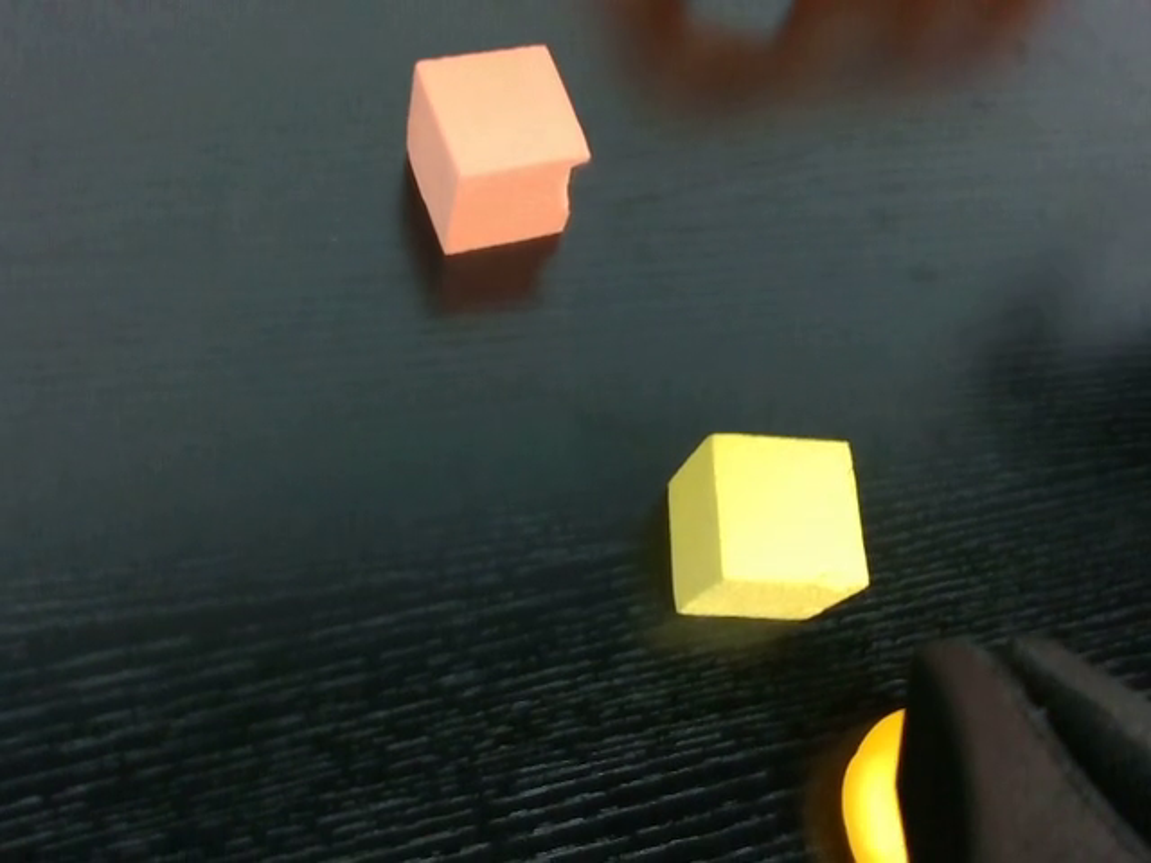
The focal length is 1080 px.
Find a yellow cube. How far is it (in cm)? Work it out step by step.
Pixel: (768, 525)
Opposite edges: (668, 527), (862, 527)
Apparent size = 862 - 668 = 194 px
Physical size ≈ 5.0 cm
Depth = focal length · physical size / apparent size = 1080 · 5.0 / 194 = 27.8 cm
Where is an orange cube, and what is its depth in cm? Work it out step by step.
Pixel: (490, 146)
Opposite edges: (479, 53), (515, 244)
Apparent size = √((515 - 479)² + (244 - 53)²) = 194 px
Physical size ≈ 5.3 cm
Depth = focal length · physical size / apparent size = 1080 · 5.3 / 194 = 29.5 cm
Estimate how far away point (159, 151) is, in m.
0.308
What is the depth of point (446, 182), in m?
0.292
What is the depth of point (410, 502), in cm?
28.0
